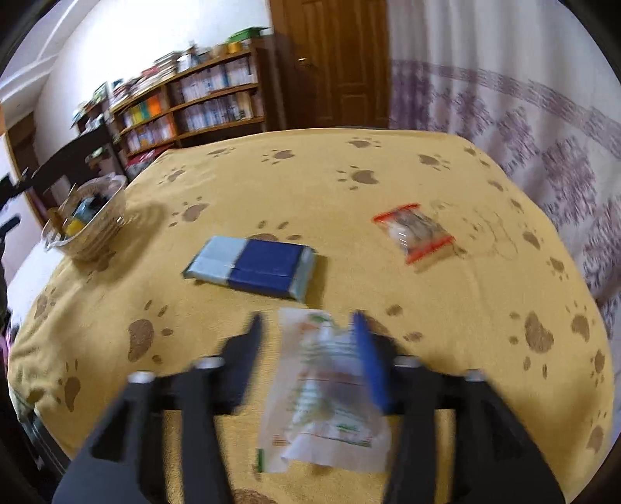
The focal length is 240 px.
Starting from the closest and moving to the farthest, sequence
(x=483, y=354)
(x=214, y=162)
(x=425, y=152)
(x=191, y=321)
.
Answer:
(x=483, y=354) → (x=191, y=321) → (x=425, y=152) → (x=214, y=162)

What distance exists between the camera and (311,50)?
1170 millimetres

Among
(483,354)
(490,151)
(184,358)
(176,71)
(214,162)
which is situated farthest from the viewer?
(176,71)

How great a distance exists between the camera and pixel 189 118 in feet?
4.913

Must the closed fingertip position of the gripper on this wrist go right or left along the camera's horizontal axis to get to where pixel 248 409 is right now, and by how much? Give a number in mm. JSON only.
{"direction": "left", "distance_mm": 42}

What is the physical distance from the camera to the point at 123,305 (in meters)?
0.203

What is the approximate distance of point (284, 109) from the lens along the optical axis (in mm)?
1525

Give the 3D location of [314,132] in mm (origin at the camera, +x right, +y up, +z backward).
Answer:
(13, 271, -476)

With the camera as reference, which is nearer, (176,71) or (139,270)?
(139,270)

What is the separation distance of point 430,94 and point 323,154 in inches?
33.39

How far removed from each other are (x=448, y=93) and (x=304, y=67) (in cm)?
105.0

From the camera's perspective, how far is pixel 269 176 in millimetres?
352

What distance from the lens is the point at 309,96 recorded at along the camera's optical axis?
4.696ft

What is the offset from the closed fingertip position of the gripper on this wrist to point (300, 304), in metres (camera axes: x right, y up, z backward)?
(-0.008, -0.003, -0.061)

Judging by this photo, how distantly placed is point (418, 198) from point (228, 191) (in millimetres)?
267

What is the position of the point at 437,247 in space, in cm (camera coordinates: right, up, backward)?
(11.9, 0.8, -19.9)

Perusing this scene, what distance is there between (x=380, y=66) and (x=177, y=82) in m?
1.508

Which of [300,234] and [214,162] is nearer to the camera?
[300,234]

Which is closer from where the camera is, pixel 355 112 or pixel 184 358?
pixel 184 358

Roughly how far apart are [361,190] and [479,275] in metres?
0.181

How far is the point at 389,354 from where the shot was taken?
3.37 inches

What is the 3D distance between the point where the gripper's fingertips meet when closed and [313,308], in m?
0.058

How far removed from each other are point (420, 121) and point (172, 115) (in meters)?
1.777

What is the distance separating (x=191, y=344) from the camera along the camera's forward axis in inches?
6.75

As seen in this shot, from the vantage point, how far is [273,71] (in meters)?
1.298

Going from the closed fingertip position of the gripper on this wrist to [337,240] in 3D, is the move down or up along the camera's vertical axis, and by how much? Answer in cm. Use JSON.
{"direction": "up", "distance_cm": 5.2}

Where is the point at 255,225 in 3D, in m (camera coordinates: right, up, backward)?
(-0.062, 0.036, -0.270)
